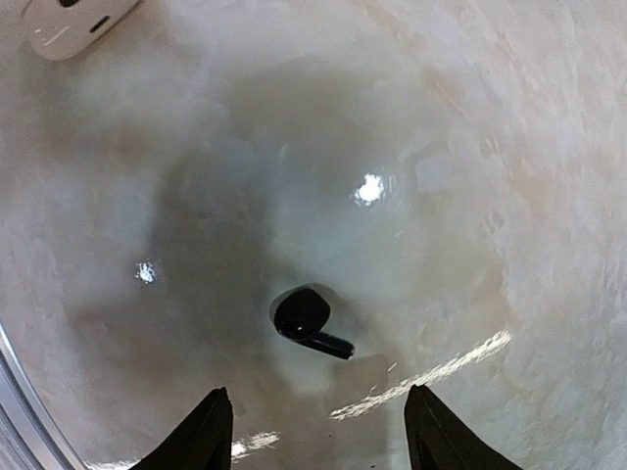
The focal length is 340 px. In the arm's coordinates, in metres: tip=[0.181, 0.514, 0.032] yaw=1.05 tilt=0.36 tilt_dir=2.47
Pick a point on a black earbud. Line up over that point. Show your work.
Black earbud: pixel (299, 317)
Going straight down, the gripper lands at: (314, 373)
Error right in the picture ~ -0.005 m
Error up in the picture ~ 0.026 m
Picture right, in the arm's axes = (cos(yaw), sin(yaw)) = (cos(1.05), sin(1.05)) = (0.498, 0.867)
Picture up, in the arm's axes = (-sin(yaw), cos(yaw)) = (-0.867, 0.498)
Move = error right * picture right + error up * picture up = -0.005 * (0.498, 0.867) + 0.026 * (-0.867, 0.498) = (-0.025, 0.009) m
New position = tip + move = (0.181, 0.514) + (-0.025, 0.009) = (0.156, 0.523) m
Distance to move = sqrt((-0.025)**2 + 0.009**2) = 0.027 m
Lined up to begin with (within 0.02 m)? 0.027 >= 0.02, so no
